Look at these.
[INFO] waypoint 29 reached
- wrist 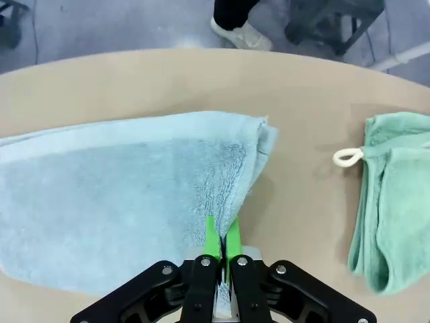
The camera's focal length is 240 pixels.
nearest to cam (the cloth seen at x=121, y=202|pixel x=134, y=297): pixel x=134, y=297
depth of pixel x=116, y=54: 0.199 m
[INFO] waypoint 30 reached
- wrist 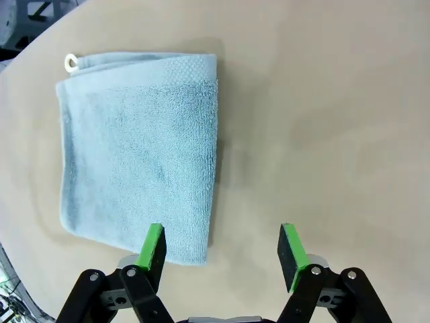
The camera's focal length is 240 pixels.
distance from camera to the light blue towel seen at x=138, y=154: 0.215 m
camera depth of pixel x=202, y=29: 0.173 m
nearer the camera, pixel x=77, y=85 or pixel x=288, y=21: pixel x=288, y=21
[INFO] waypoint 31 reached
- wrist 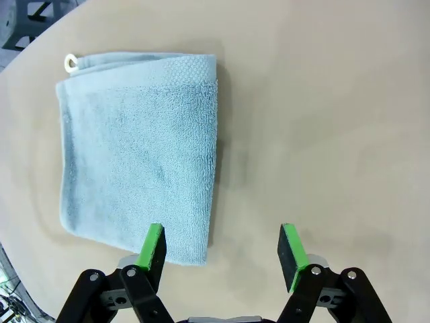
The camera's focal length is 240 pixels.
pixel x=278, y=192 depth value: 0.195 m
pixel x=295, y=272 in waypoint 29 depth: 0.092 m
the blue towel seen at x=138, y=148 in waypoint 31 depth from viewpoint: 0.212 m
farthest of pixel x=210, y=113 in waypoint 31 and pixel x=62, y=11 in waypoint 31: pixel x=62, y=11 in waypoint 31
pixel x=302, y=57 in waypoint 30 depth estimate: 0.159 m
